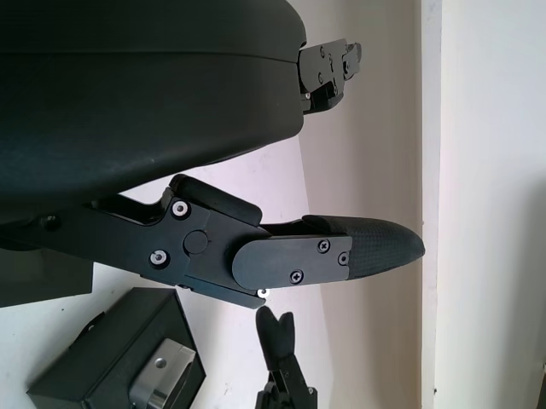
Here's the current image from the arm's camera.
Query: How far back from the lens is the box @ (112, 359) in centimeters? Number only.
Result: 16.7
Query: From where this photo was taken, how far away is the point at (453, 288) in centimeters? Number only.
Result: 70.0
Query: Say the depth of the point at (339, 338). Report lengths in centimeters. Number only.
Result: 78.9
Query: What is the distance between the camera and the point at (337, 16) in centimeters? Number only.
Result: 50.9
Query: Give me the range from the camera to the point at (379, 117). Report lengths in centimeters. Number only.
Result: 55.5
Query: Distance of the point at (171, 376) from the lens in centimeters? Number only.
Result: 18.1
